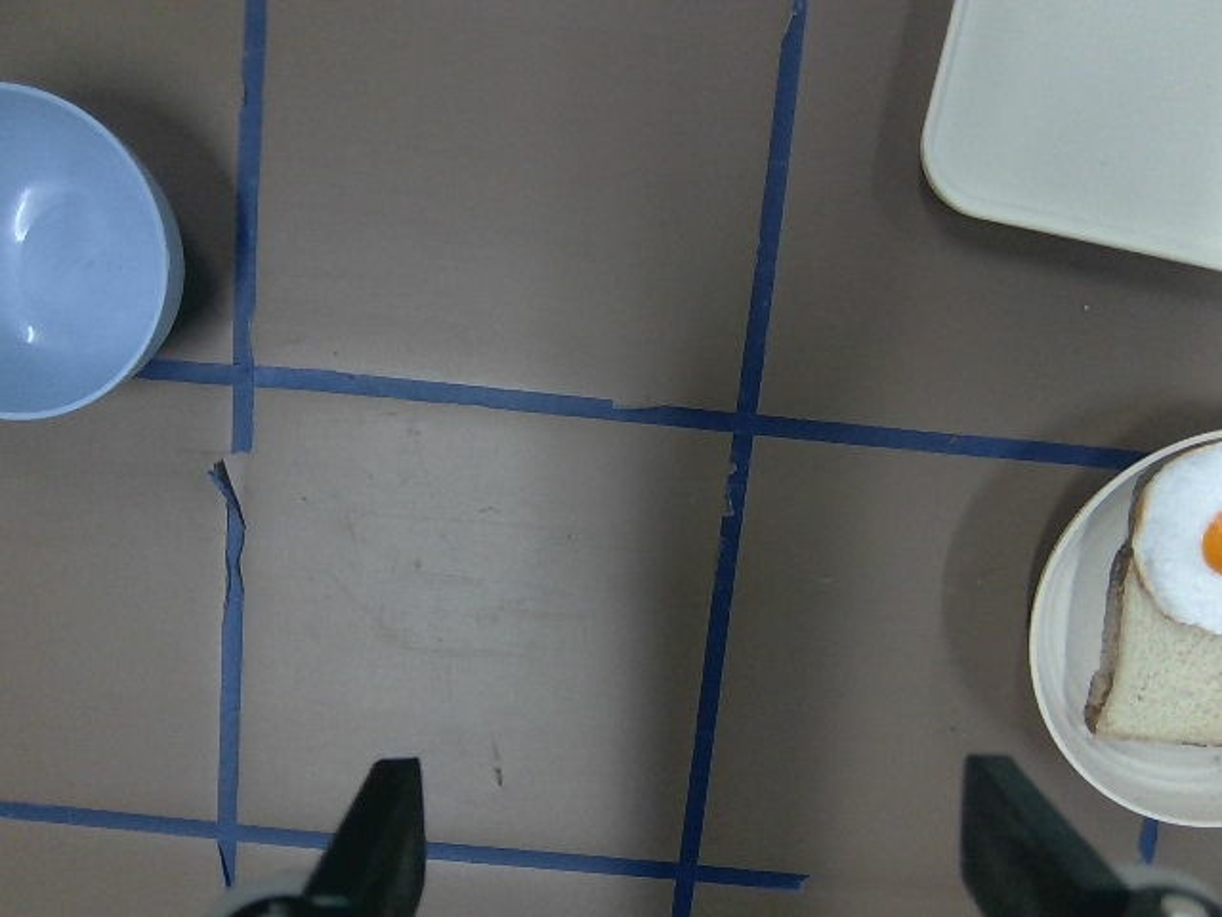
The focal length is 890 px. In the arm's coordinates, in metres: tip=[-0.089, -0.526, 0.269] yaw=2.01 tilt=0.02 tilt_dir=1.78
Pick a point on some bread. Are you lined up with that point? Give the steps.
Bread: at (1156, 686)
Where the gripper would land: (636, 514)
Error right in the picture ≈ 0.251 m
Error up in the picture ≈ -0.088 m
Picture right, in the arm's axes = (cos(yaw), sin(yaw)) = (cos(2.01), sin(2.01)) = (-0.425, 0.905)
Picture up, in the arm's axes = (-sin(yaw), cos(yaw)) = (-0.905, -0.425)
Move = error right * picture right + error up * picture up = 0.251 * (-0.425, 0.905) + (-0.088) * (-0.905, -0.425) = (-0.027, 0.265) m
Target = tip + move = (-0.089, -0.526) + (-0.027, 0.265) = (-0.116, -0.261) m
Distance to move = sqrt((-0.027)^2 + 0.265^2) = 0.266 m
Lined up (within 0.02 m)? 0.266 >= 0.02, so no
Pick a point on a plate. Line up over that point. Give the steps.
Plate: at (1159, 782)
Where the gripper would land: (636, 514)
Error right in the picture ≈ 0.262 m
Error up in the picture ≈ -0.142 m
Picture right, in the arm's axes = (cos(yaw), sin(yaw)) = (cos(2.01), sin(2.01)) = (-0.425, 0.905)
Picture up, in the arm's axes = (-sin(yaw), cos(yaw)) = (-0.905, -0.425)
Move = error right * picture right + error up * picture up = 0.262 * (-0.425, 0.905) + (-0.142) * (-0.905, -0.425) = (0.017, 0.297) m
Target = tip + move = (-0.089, -0.526) + (0.017, 0.297) = (-0.072, -0.229) m
Distance to move = sqrt(0.017^2 + 0.297^2) = 0.297 m
Lined up to begin with (within 0.02 m)? 0.297 >= 0.02, so no
